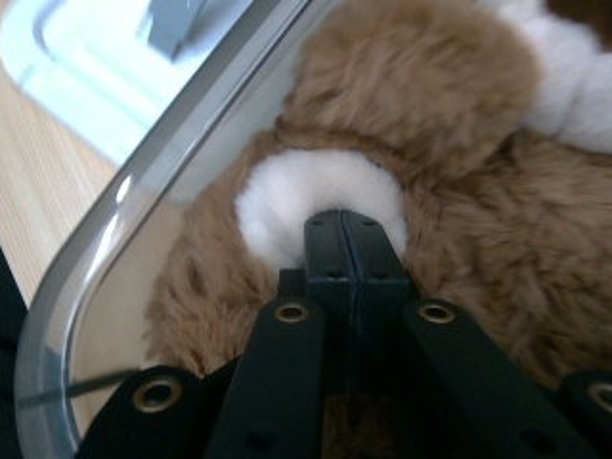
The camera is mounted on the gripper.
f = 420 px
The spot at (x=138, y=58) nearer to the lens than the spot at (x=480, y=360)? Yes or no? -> no
